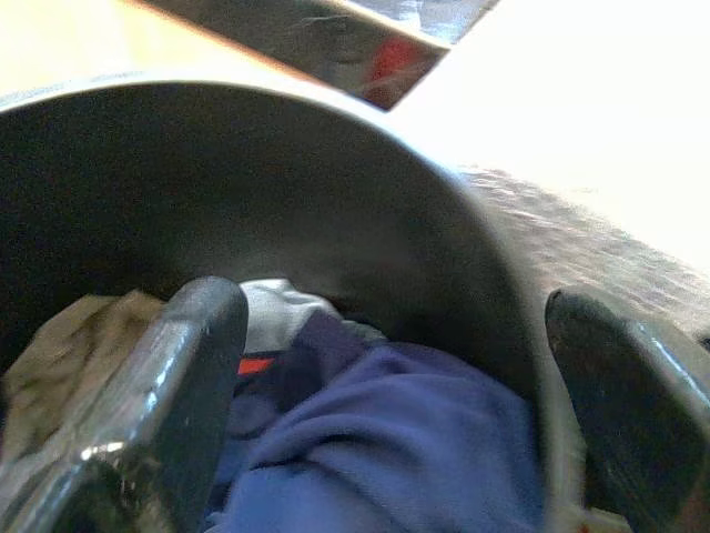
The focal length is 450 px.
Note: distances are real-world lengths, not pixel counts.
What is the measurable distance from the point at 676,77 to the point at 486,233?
0.081 metres

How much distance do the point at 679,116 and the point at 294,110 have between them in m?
0.148

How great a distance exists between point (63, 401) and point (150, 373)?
23.9cm

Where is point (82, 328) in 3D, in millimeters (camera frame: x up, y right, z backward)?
(-39, -169, -273)

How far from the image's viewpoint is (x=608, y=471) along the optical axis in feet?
0.265

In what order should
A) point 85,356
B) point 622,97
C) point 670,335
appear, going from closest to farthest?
point 670,335 → point 622,97 → point 85,356

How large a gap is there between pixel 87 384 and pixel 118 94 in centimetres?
16.1

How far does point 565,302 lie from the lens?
0.093 metres

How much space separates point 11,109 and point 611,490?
0.230 meters

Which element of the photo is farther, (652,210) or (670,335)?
(652,210)

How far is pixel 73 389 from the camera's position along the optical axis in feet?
0.831

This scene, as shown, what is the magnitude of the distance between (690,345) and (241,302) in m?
0.078

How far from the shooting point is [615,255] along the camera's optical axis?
191mm

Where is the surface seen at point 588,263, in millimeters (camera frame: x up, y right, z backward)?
(0, 99, -195)

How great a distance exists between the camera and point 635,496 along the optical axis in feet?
0.240

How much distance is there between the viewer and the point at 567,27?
17.2 centimetres

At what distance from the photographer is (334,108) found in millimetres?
192

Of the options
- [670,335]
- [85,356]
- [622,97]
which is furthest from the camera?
[85,356]

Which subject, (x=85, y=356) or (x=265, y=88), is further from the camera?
(x=85, y=356)

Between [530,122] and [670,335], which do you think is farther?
[530,122]

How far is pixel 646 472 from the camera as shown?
0.070m

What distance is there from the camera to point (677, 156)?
16.8 cm

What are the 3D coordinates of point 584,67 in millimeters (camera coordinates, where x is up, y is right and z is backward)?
(71, 81, -161)
